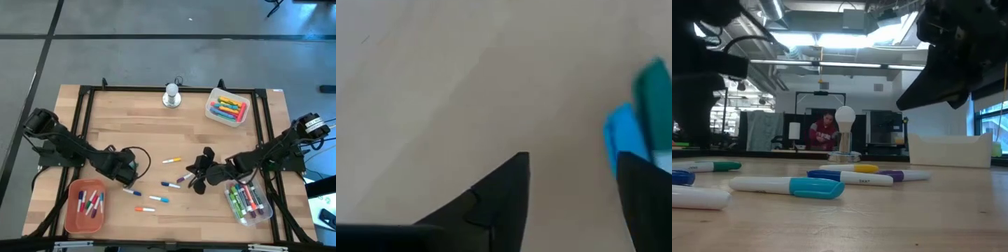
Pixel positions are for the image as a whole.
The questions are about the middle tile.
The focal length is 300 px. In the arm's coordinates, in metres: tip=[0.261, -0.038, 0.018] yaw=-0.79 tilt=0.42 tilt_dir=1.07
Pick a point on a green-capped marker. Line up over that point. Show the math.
Green-capped marker: pixel (657, 114)
Where the gripper would land: (567, 157)
Gap right in the picture ~ 0.037 m
Gap up in the picture ~ 0.019 m
Picture right, in the arm's axes = (cos(yaw), sin(yaw)) = (cos(-0.79), sin(-0.79)) = (0.704, -0.710)
Picture up, in the arm's axes = (-sin(yaw), cos(yaw)) = (0.710, 0.704)
Move = gap right * picture right + gap up * picture up = 0.037 * (0.704, -0.710) + 0.019 * (0.710, 0.704) = (0.040, -0.013) m
Goal = tip + move = (0.261, -0.038) + (0.040, -0.013) = (0.301, -0.051) m
Length of the move = sqrt(0.040**2 + (-0.013)**2) = 0.042 m
Lined up to begin with (within 0.02 m)? 0.042 >= 0.02, so no
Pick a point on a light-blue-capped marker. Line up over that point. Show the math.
Light-blue-capped marker: pixel (622, 132)
Where the gripper would land: (567, 157)
Gap right in the picture ~ 0.023 m
Gap up in the picture ~ 0.012 m
Picture right, in the arm's axes = (cos(yaw), sin(yaw)) = (cos(-0.79), sin(-0.79)) = (0.704, -0.710)
Picture up, in the arm's axes = (-sin(yaw), cos(yaw)) = (0.710, 0.704)
Move = gap right * picture right + gap up * picture up = 0.023 * (0.704, -0.710) + 0.012 * (0.710, 0.704) = (0.025, -0.008) m
Goal = tip + move = (0.261, -0.038) + (0.025, -0.008) = (0.286, -0.046) m
Length of the move = sqrt(0.025**2 + (-0.008)**2) = 0.026 m
Lined up to begin with (within 0.02 m)? 0.026 >= 0.02, so no
